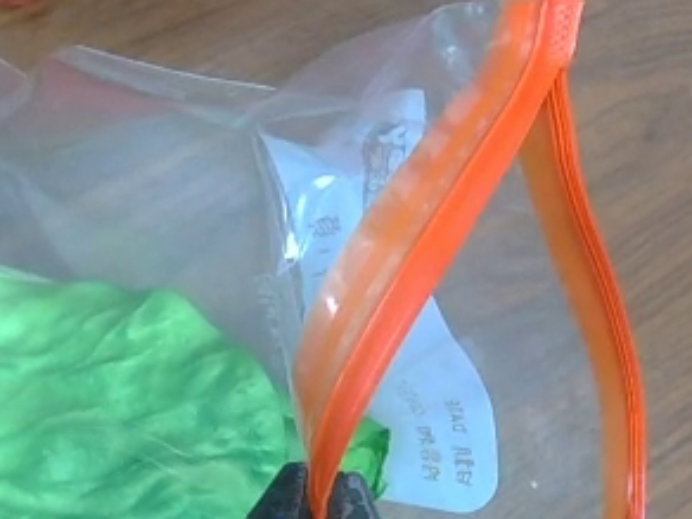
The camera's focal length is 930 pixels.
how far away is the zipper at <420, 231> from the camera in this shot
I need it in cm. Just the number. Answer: 13.0
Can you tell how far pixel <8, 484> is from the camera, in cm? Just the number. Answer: 22.3
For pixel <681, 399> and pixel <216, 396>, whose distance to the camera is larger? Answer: pixel <681, 399>
